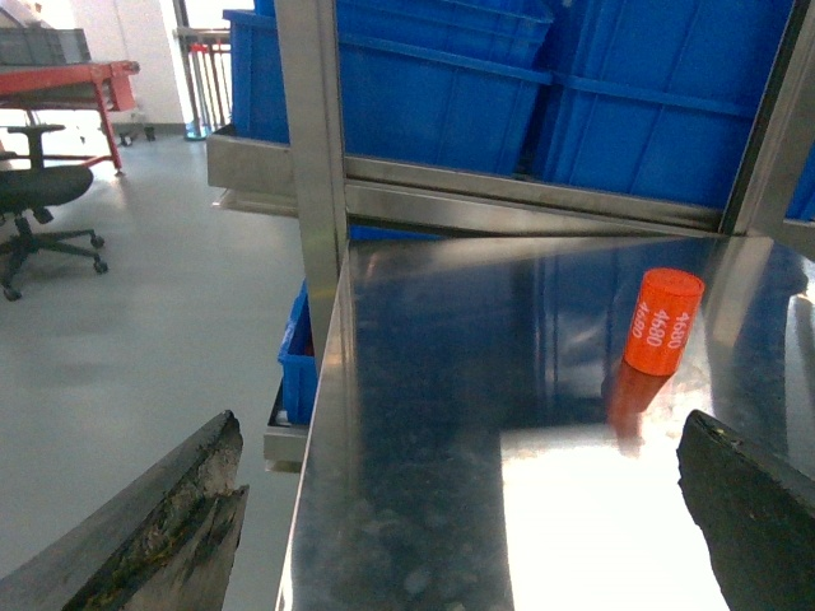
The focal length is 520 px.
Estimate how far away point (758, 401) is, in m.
0.425
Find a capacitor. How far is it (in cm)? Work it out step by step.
Position in the image: (662, 322)
Opposite edges: (643, 373), (677, 270)
Size in the image = √((677 − 643)² + (373 − 270)²) = 108 px
Real size ≈ 9.3 cm
Distance = focal length × real size ÷ size in the image = 520 × 9.3 ÷ 108 = 44.8 cm
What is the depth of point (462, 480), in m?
0.345
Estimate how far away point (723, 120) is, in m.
0.744
